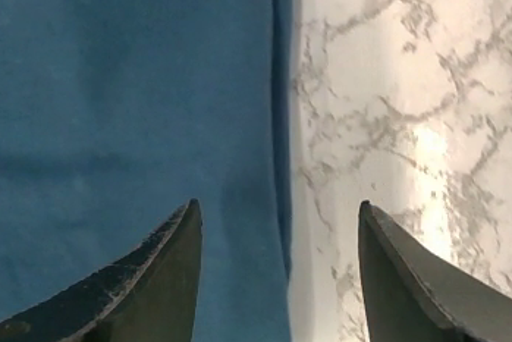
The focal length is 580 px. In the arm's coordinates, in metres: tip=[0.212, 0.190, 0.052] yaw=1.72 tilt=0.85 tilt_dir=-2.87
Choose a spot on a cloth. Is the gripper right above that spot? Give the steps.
Cloth: at (56, 13)
Spot straight below the gripper: (295, 199)
Error right in the image ≈ -0.065 m
Error up in the image ≈ 0.056 m
Image right, in the arm's axes = (cos(yaw), sin(yaw)) = (cos(1.72), sin(1.72)) = (-0.149, 0.989)
Image up, in the arm's axes = (-sin(yaw), cos(yaw)) = (-0.989, -0.149)
Move = error right × image right + error up × image up = -0.065 × (-0.149, 0.989) + 0.056 × (-0.989, -0.149) = (-0.046, -0.073) m
Target = tip + move = (0.212, 0.190) + (-0.046, -0.073) = (0.166, 0.117) m
Length of the move = √((-0.046)² + (-0.073)²) = 0.086 m
Lined up (within 0.02 m)? 0.086 ≥ 0.02, so no
